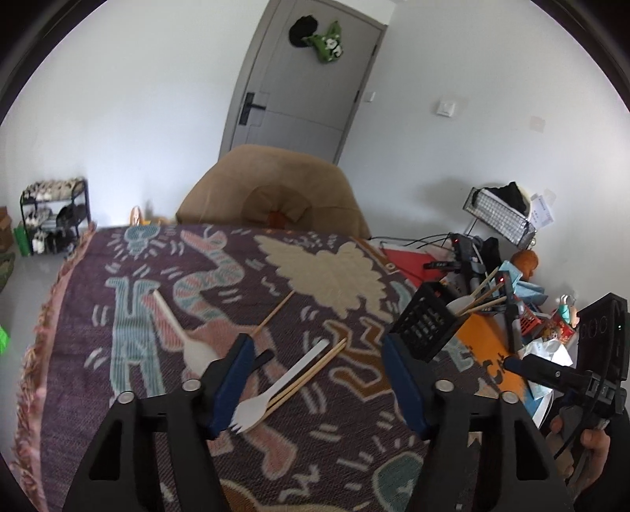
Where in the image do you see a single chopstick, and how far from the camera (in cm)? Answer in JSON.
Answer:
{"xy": [281, 304], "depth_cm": 36.4}

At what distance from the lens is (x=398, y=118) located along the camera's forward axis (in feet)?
3.761

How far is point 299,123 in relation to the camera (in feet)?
4.772

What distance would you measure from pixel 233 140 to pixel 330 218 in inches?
44.98

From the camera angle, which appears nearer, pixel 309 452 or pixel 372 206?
pixel 309 452

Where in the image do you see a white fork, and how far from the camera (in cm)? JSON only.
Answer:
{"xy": [276, 390], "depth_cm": 24.2}

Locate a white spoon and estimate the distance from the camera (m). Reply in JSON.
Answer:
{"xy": [198, 356], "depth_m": 0.246}

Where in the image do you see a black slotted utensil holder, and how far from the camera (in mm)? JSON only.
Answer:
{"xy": [427, 325], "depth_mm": 294}

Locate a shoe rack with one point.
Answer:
(55, 216)

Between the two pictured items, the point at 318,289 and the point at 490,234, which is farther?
the point at 490,234

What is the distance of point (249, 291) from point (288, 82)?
5.093 feet

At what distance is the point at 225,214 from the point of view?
0.633 metres

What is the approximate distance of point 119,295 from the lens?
0.265 m

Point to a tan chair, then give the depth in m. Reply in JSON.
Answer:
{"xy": [272, 192], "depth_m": 0.685}

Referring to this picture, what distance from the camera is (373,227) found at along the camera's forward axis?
139.7cm

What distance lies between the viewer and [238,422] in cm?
20.0

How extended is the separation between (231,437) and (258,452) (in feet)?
0.099

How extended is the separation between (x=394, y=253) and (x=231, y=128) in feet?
4.385

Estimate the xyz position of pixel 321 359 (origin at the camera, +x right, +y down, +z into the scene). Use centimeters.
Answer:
(0.6, 11.1, 30.1)

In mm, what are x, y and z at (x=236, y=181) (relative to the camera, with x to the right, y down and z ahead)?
(-230, -263, 631)

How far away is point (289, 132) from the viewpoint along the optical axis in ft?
4.827

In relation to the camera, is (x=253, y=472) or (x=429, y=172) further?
(x=429, y=172)

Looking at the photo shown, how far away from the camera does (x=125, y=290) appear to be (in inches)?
10.86
